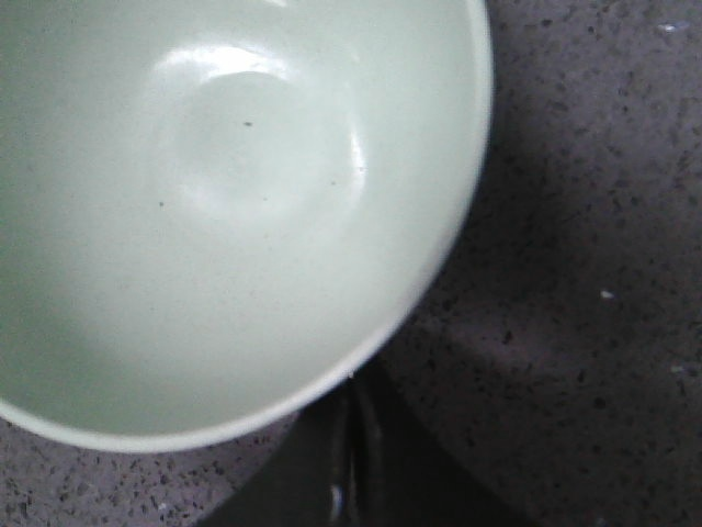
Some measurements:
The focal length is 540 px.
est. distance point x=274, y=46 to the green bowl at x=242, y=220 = 0.048 m
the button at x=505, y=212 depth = button not found
